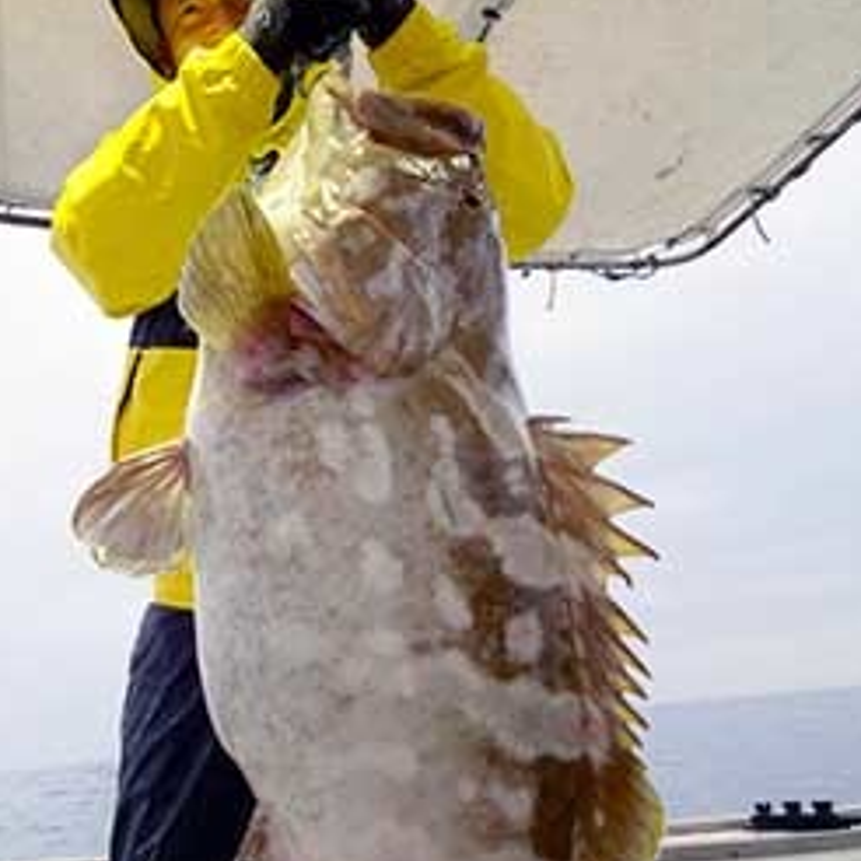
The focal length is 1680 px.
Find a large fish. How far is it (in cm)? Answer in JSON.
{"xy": [400, 617], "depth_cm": 156.5}
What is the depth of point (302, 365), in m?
1.643
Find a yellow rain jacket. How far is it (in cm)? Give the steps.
Location: (211, 155)
Edge pixels: (85, 288), (484, 64)
Size in pixels = sqrt((484 - 85)**2 + (288 - 64)**2) = 458 px
Actual size ~ 51.2 cm
Depth = focal length * actual size / size in pixels = 1680 * 51.2 / 458 = 187.8 cm
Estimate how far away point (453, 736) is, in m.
1.531
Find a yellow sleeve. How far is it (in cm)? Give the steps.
Location: (162, 176)
Edge pixels: (82, 285), (253, 50)
Size in pixels = sqrt((253 - 82)**2 + (285 - 50)**2) = 291 px
Actual size ~ 31.9 cm
Depth = focal length * actual size / size in pixels = 1680 * 31.9 / 291 = 184.2 cm
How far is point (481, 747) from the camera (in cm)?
152.9
